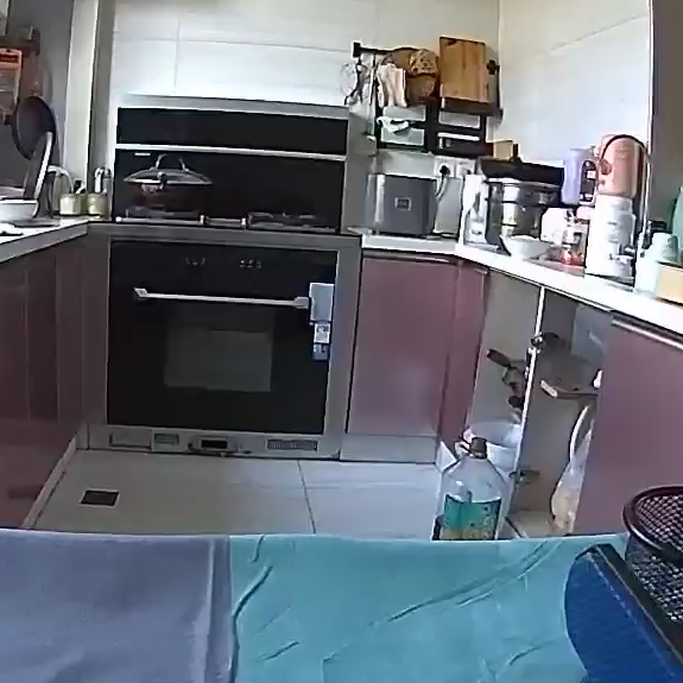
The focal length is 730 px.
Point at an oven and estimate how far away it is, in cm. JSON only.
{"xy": [227, 326], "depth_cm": 232.9}
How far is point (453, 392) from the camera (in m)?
2.337
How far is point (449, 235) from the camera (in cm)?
252.6
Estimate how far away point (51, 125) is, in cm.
260.9
